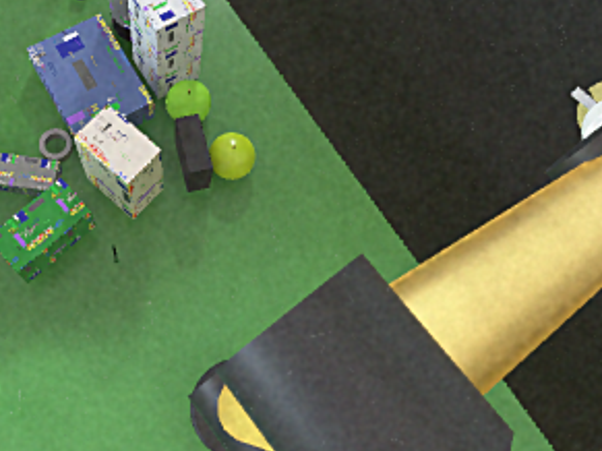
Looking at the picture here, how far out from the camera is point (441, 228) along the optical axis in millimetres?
1497

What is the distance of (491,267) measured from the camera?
1.322ft

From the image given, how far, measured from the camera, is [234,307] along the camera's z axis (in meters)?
0.979

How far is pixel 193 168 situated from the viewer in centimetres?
92.5

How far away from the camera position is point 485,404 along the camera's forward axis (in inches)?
13.33

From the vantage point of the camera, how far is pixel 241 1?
1704 mm
